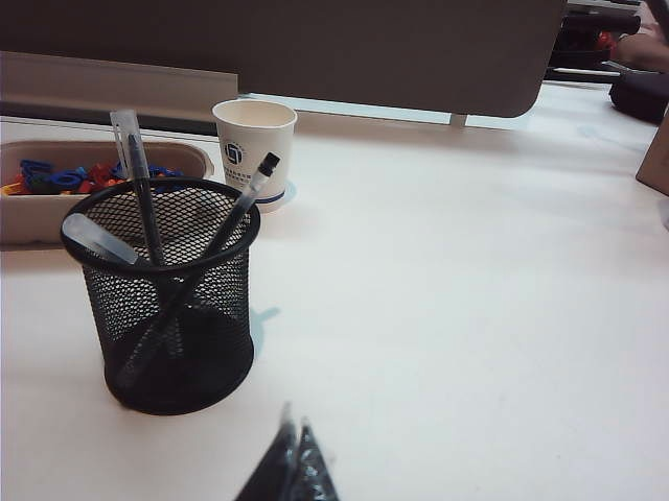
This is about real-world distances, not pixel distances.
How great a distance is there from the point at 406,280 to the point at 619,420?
6.48 inches

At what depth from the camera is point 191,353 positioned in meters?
0.241

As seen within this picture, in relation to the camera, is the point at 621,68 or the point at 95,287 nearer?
the point at 95,287

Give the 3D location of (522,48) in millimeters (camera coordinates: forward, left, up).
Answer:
(641, -243, 269)

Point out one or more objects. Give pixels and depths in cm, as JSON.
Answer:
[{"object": "pen container", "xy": [168, 297], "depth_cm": 21.2}]

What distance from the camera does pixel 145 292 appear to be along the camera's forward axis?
20.9 centimetres

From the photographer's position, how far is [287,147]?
419 mm

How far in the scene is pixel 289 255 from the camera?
387 mm

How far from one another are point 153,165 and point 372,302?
0.780 ft

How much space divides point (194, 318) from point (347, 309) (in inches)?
5.21

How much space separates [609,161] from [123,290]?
64.9 cm

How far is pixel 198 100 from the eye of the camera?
25.64 inches

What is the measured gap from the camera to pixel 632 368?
31.4 cm

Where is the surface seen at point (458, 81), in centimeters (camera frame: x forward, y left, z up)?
(66.8, -16.5, 23.4)

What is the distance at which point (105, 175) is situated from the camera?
1.318ft

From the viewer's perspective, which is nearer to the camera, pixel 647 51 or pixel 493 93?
pixel 493 93

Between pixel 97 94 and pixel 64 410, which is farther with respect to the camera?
pixel 97 94

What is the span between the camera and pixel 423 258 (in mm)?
402
